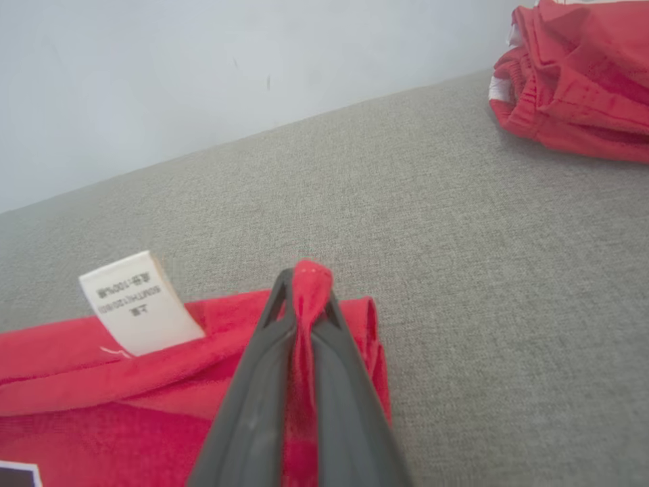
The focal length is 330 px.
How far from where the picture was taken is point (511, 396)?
4.21 inches

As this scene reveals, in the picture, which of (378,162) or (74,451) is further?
(378,162)

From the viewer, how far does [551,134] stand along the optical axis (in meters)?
0.16

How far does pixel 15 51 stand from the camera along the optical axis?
0.40m

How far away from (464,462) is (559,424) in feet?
0.10

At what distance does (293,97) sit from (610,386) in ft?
1.45

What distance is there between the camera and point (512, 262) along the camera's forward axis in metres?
0.14

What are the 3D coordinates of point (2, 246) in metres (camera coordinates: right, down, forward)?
(-0.273, 0.003, 0.266)

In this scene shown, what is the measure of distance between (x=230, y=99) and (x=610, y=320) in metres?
0.46

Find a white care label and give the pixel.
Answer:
(140, 304)

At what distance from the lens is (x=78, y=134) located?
0.48 meters

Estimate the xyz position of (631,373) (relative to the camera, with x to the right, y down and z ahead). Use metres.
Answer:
(0.096, 0.041, 0.103)

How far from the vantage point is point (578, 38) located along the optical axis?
0.491 feet

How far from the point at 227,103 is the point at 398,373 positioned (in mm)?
442

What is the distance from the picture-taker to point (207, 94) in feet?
1.47

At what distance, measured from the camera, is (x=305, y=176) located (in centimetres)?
21.9

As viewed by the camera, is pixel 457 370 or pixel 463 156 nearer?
pixel 457 370

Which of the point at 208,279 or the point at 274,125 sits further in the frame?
the point at 274,125
